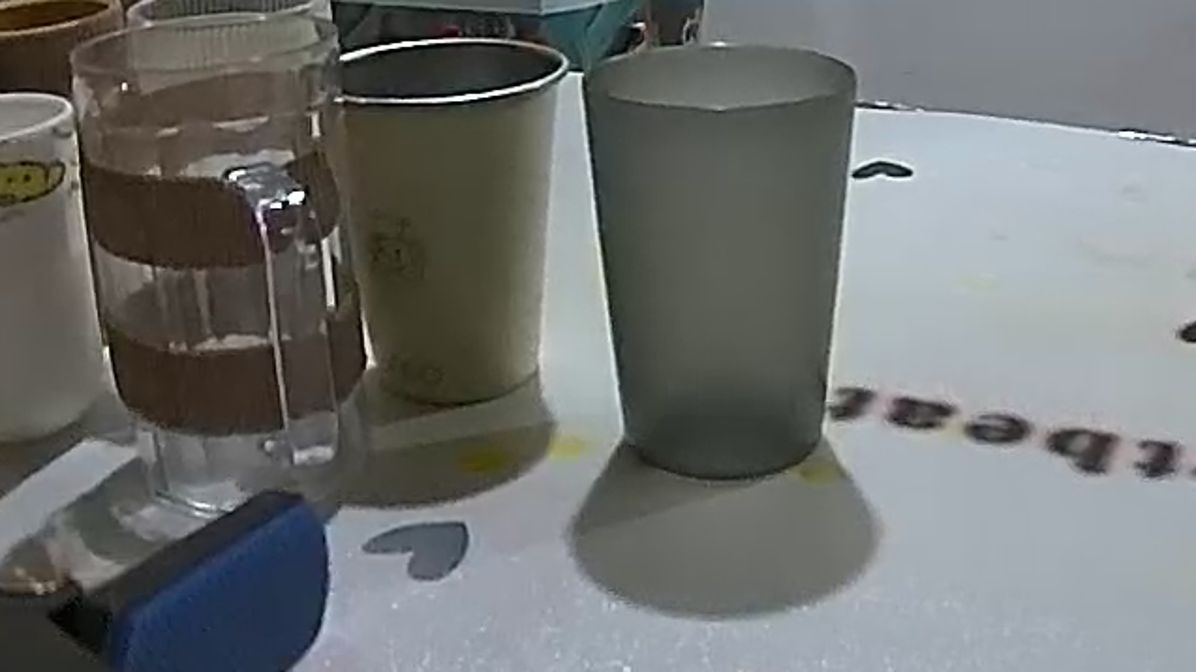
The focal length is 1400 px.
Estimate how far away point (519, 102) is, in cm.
40.5
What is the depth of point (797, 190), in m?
0.366
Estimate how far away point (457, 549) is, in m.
0.351
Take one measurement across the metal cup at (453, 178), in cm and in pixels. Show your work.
Actual size ≈ 12.4 cm
Edge pixels: (453, 36), (453, 408)
Size in pixels = 408 - 36 = 372 px
